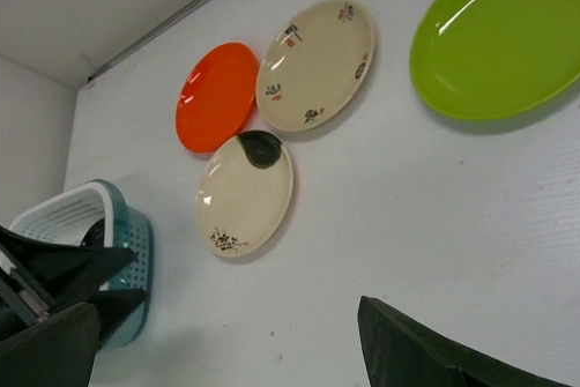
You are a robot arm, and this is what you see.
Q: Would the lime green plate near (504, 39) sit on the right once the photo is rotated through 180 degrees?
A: No
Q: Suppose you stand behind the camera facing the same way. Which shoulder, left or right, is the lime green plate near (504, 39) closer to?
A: Right
